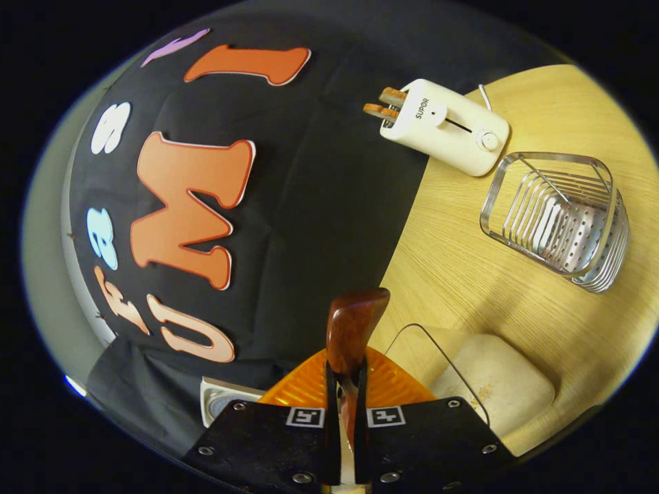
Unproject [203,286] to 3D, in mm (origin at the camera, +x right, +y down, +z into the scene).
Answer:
(-295, 101, 444)

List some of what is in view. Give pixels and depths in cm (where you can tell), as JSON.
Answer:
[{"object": "white toaster", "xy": [445, 127], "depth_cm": 20.0}, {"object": "wire chopstick holder", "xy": [555, 216]}, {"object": "cooker lid", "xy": [222, 401]}, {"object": "wooden table", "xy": [452, 274], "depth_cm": 29.9}]

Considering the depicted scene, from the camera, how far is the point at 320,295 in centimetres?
50.7

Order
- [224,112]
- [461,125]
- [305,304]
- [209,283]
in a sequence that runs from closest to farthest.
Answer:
[461,125] < [224,112] < [209,283] < [305,304]

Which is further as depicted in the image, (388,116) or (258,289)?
(258,289)

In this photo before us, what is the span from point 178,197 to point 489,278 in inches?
21.72

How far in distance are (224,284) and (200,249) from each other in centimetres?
10.4

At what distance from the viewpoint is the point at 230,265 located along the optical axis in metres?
0.43

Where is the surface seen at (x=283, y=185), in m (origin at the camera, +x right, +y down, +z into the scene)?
(-0.087, -0.131, 0.393)

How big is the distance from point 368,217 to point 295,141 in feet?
0.76

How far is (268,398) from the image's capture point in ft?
0.24

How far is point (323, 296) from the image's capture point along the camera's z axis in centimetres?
50.9

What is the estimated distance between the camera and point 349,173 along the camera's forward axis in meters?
0.41

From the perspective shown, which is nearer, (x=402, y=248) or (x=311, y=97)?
(x=311, y=97)

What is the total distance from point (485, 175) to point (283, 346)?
0.65 meters

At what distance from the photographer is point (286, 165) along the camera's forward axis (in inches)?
14.95

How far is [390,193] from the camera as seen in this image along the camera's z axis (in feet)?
1.46

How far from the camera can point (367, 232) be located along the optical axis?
470 millimetres
